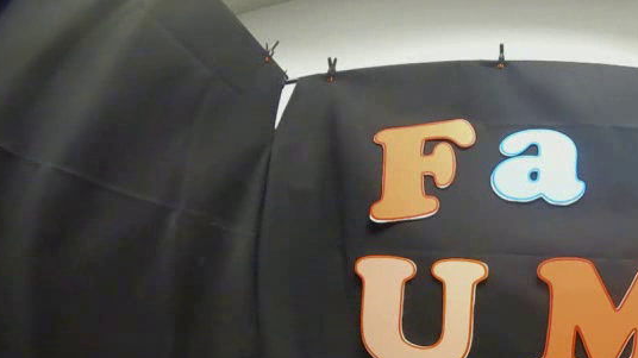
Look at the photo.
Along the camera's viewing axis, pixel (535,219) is 69.1 cm out.
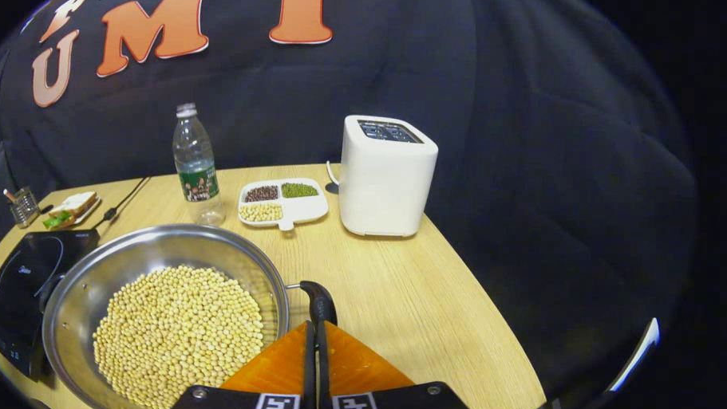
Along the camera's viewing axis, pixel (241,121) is 57.0 cm out.
